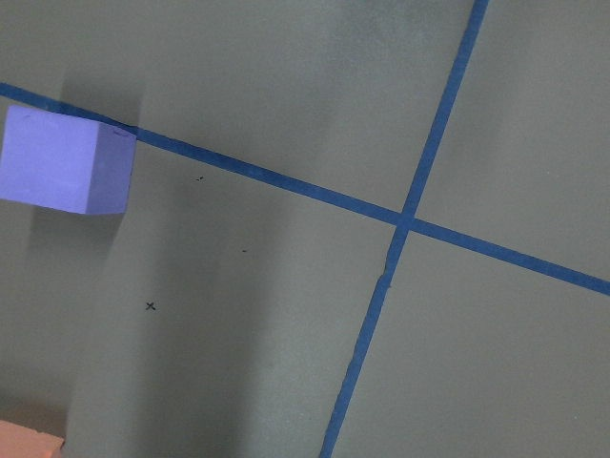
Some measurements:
measured depth of the point at <575, 333> (meters) = 0.341
point-to-point distance the point at <248, 291>–the point at <575, 333> (meters) = 0.255
distance camera to the point at <335, 224> (meters) = 0.337
the point at <272, 433> z distance from camera (meters) = 0.347
